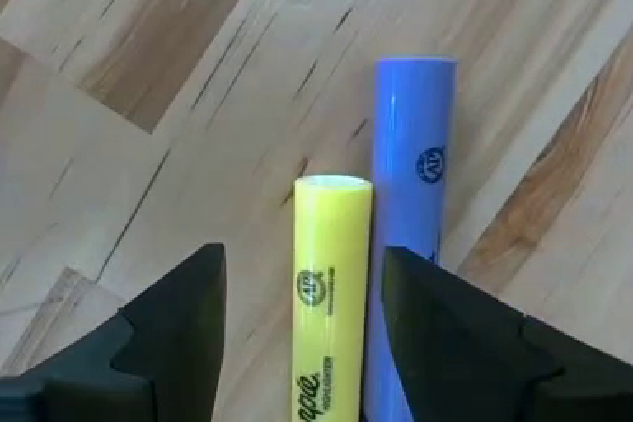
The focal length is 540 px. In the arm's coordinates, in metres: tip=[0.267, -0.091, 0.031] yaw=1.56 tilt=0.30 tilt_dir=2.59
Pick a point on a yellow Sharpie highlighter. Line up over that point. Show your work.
Yellow Sharpie highlighter: at (330, 325)
Spot straight below the gripper: (297, 256)
Gap right in the image: about 0.008 m
Gap up in the image: about -0.017 m
Image right, in the arm's axes = (cos(yaw), sin(yaw)) = (cos(1.56), sin(1.56)) = (0.011, 1.000)
Image up, in the arm's axes = (-sin(yaw), cos(yaw)) = (-1.000, 0.011)
Move = gap right * image right + gap up * image up = 0.008 * (0.011, 1.000) + (-0.017) * (-1.000, 0.011) = (0.017, 0.008) m
Target = tip + move = (0.267, -0.091) + (0.017, 0.008) = (0.284, -0.083) m
Distance to move = sqrt(0.017^2 + 0.008^2) = 0.019 m
Lined up before the move (within 0.02 m)? 0.019 < 0.02, so yes
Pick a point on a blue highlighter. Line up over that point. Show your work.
Blue highlighter: at (412, 193)
Spot straight below the gripper: (297, 256)
Gap right in the image: about 0.027 m
Gap up in the image: about 0.014 m
Image right, in the arm's axes = (cos(yaw), sin(yaw)) = (cos(1.56), sin(1.56)) = (0.011, 1.000)
Image up, in the arm's axes = (-sin(yaw), cos(yaw)) = (-1.000, 0.011)
Move = gap right * image right + gap up * image up = 0.027 * (0.011, 1.000) + 0.014 * (-1.000, 0.011) = (-0.014, 0.027) m
Target = tip + move = (0.267, -0.091) + (-0.014, 0.027) = (0.253, -0.064) m
Distance to move = sqrt((-0.014)^2 + 0.027^2) = 0.030 m
Lined up before the move (within 0.02 m)? 0.030 >= 0.02, so no
